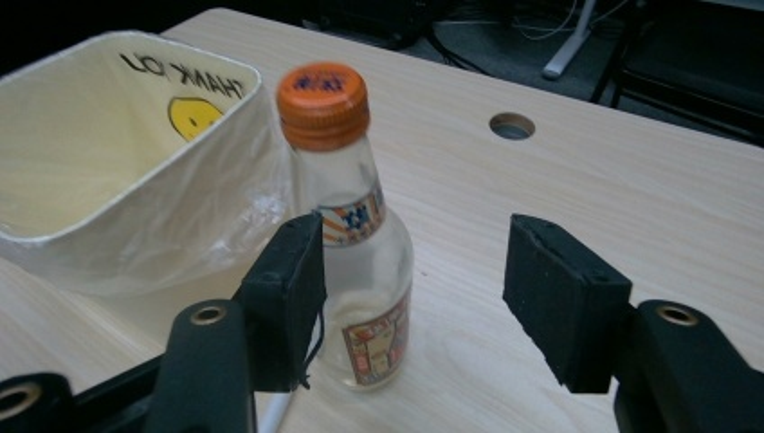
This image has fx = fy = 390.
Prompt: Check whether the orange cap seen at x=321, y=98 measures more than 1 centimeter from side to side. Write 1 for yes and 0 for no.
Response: 1

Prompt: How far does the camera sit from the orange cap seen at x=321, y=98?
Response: 4.3 inches

